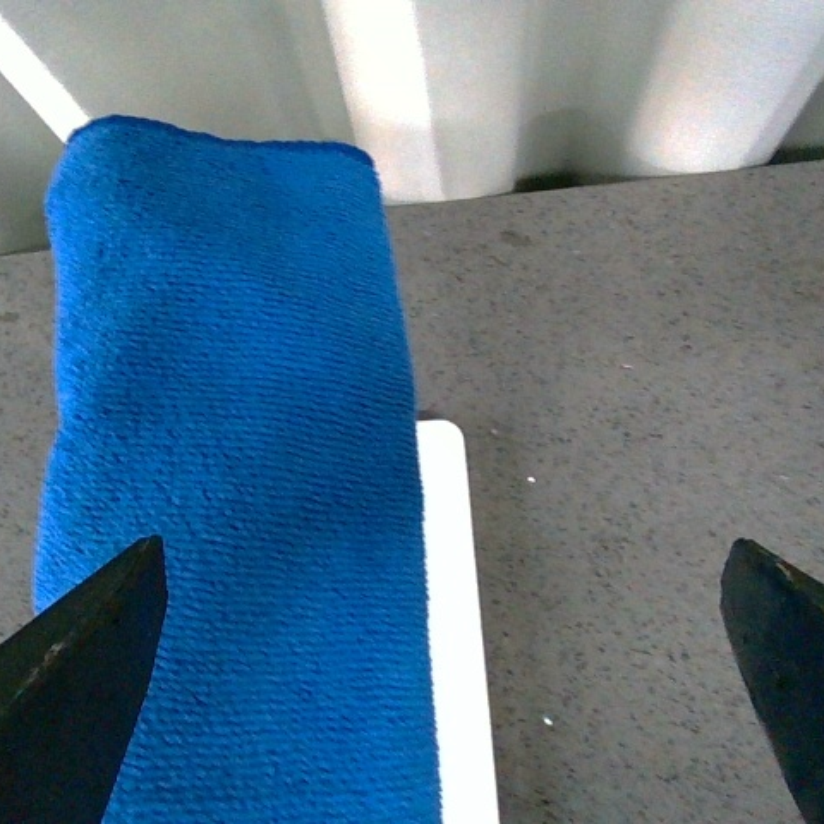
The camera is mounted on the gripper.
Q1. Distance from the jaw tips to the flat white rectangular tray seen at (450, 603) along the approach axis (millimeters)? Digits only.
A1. 137

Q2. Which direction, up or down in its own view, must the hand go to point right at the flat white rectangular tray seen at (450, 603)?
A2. down

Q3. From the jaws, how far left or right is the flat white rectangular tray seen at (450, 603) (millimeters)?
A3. 24 right

